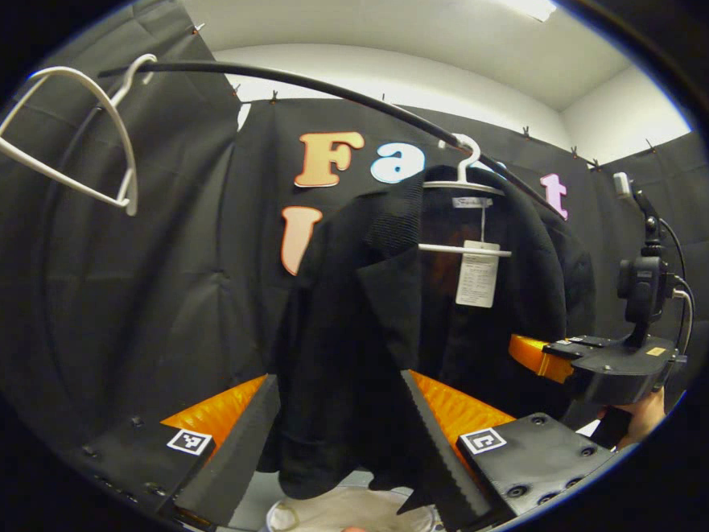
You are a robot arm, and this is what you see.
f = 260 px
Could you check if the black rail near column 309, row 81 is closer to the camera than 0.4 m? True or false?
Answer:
True.
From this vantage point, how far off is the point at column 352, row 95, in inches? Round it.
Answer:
9 in.
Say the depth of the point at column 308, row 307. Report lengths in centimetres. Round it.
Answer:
32 cm.
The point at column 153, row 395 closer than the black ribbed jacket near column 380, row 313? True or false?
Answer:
False.
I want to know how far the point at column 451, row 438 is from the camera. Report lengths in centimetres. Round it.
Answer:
7 cm.
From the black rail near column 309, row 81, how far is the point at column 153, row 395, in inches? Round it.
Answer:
40 in.
